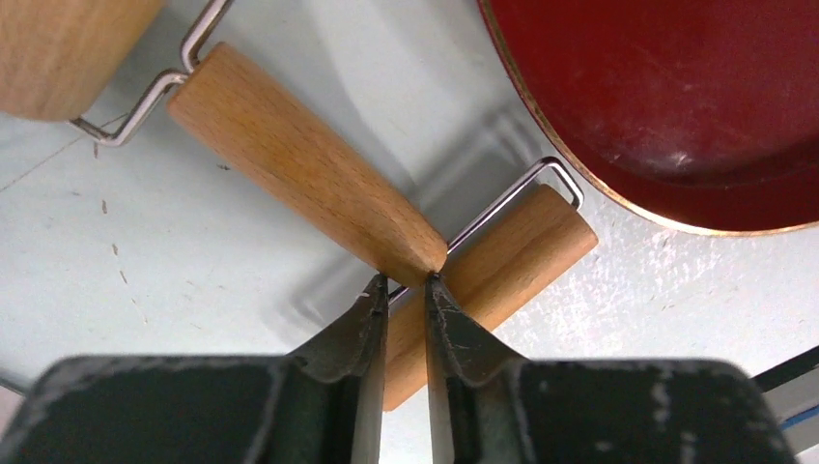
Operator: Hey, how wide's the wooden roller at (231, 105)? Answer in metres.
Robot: roughly 0.023 meters
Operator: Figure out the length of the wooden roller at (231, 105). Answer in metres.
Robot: roughly 0.086 meters
